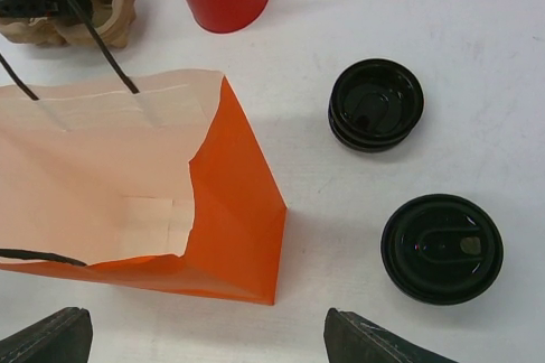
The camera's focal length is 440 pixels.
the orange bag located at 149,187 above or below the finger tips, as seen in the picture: above
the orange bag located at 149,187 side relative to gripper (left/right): left
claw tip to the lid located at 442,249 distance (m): 0.26
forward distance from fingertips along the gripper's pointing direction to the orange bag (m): 0.28
